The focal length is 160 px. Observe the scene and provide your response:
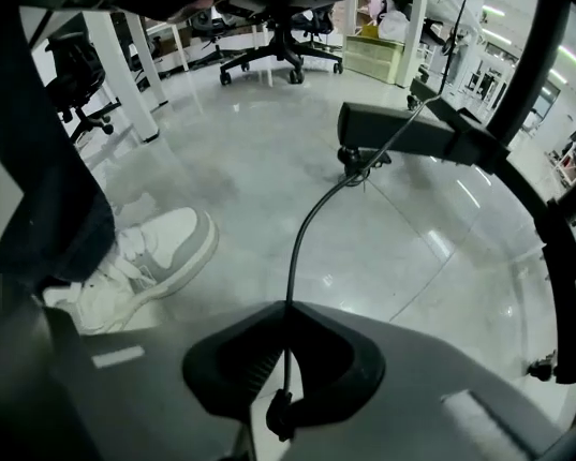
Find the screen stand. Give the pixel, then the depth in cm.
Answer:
(415, 130), 15.5 cm

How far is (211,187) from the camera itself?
0.26 meters

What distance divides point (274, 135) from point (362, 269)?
31.5cm

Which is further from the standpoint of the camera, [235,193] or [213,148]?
[213,148]

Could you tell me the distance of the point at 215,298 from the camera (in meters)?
0.18

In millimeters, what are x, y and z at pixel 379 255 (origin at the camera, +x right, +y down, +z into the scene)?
(118, 33, 191)

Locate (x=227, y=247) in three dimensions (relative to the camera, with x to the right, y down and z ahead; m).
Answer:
(-0.080, 0.022, 0.207)

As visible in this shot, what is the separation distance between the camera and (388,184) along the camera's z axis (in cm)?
24.4

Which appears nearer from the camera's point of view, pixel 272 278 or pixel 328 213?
pixel 272 278

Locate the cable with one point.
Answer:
[299,235]

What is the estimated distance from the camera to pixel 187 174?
10.89 inches

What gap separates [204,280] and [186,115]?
570mm

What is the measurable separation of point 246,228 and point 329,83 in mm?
744

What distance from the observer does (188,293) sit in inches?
7.10

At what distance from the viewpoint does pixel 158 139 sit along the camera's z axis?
36.1 cm

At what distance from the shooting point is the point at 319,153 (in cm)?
28.6

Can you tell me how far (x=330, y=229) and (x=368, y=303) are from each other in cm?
10.4

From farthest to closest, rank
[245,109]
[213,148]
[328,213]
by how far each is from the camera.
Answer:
[245,109]
[213,148]
[328,213]

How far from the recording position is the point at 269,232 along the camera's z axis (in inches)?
8.46
